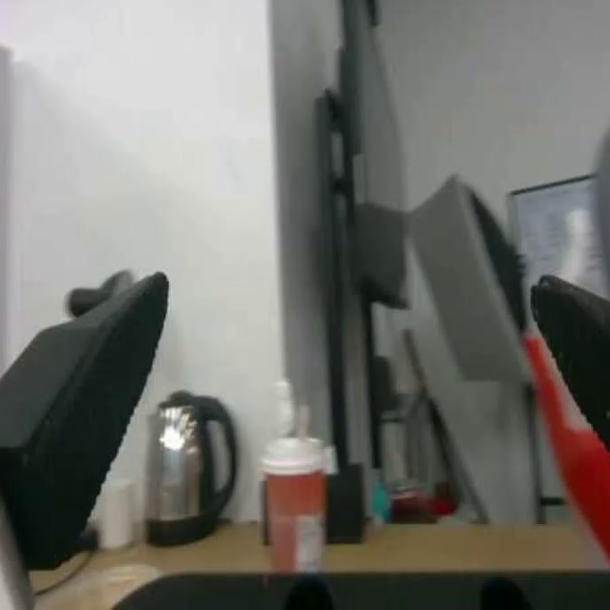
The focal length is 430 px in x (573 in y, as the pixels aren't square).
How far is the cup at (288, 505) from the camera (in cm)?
54.1
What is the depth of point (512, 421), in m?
3.116
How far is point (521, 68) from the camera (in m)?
2.951
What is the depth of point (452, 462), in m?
2.892
